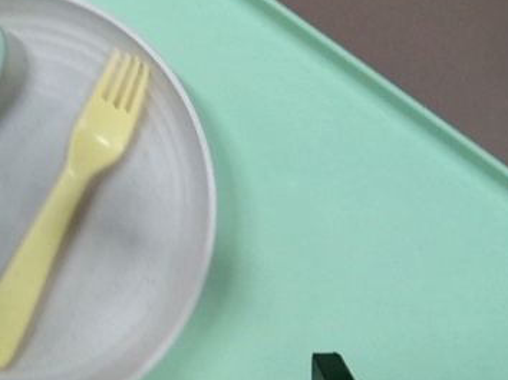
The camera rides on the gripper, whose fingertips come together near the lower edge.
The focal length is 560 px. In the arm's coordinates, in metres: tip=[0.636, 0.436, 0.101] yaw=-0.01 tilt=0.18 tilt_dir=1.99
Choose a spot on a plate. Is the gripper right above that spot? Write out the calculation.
Plate: pixel (128, 276)
Going straight down, the gripper lands at: (175, 309)
Error right in the image ≈ -0.023 m
Error up in the image ≈ 0.014 m
Image right, in the arm's axes = (cos(yaw), sin(yaw)) = (cos(-0.01), sin(-0.01)) = (1.000, -0.010)
Image up, in the arm's axes = (-sin(yaw), cos(yaw)) = (0.010, 1.000)
Move = error right * image right + error up * image up = -0.023 * (1.000, -0.010) + 0.014 * (0.010, 1.000) = (-0.023, 0.014) m
Target = tip + move = (0.636, 0.436) + (-0.023, 0.014) = (0.613, 0.450) m
Distance to move = sqrt((-0.023)^2 + 0.014^2) = 0.027 m
Lined up (within 0.02 m)? 0.027 >= 0.02, so no
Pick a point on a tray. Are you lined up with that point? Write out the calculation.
Tray: pixel (379, 243)
Going straight down, the gripper lands at: (175, 309)
Error right in the image ≈ 0.094 m
Error up in the image ≈ 0.028 m
Image right, in the arm's axes = (cos(yaw), sin(yaw)) = (cos(-0.01), sin(-0.01)) = (1.000, -0.010)
Image up, in the arm's axes = (-sin(yaw), cos(yaw)) = (0.010, 1.000)
Move = error right * image right + error up * image up = 0.094 * (1.000, -0.010) + 0.028 * (0.010, 1.000) = (0.094, 0.027) m
Target = tip + move = (0.636, 0.436) + (0.094, 0.027) = (0.730, 0.463) m
Distance to move = sqrt(0.094^2 + 0.027^2) = 0.098 m
Lined up (within 0.02 m)? 0.098 >= 0.02, so no
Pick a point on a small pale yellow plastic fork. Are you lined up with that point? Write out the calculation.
Small pale yellow plastic fork: pixel (105, 125)
Going straight down, the gripper lands at: (175, 309)
Error right in the image ≈ -0.032 m
Error up in the image ≈ 0.084 m
Image right, in the arm's axes = (cos(yaw), sin(yaw)) = (cos(-0.01), sin(-0.01)) = (1.000, -0.010)
Image up, in the arm's axes = (-sin(yaw), cos(yaw)) = (0.010, 1.000)
Move = error right * image right + error up * image up = -0.032 * (1.000, -0.010) + 0.084 * (0.010, 1.000) = (-0.031, 0.084) m
Target = tip + move = (0.636, 0.436) + (-0.031, 0.084) = (0.605, 0.520) m
Distance to move = sqrt((-0.031)^2 + 0.084^2) = 0.090 m
Lined up (within 0.02 m)? 0.090 >= 0.02, so no
